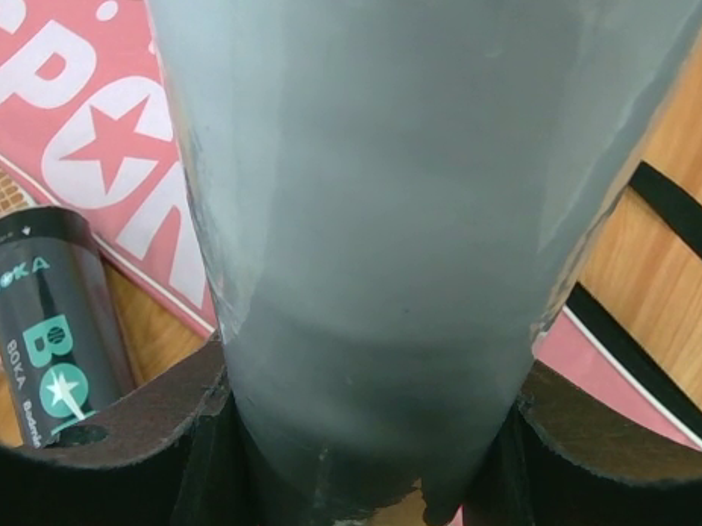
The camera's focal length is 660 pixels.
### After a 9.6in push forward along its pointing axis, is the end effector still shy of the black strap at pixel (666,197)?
no

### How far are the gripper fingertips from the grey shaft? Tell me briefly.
approx 4.2in

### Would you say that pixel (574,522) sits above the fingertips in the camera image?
No.

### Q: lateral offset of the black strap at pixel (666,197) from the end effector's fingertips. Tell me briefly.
I'd say 6.1in right.

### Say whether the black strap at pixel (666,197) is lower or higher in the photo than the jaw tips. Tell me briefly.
The black strap at pixel (666,197) is higher in the photo.

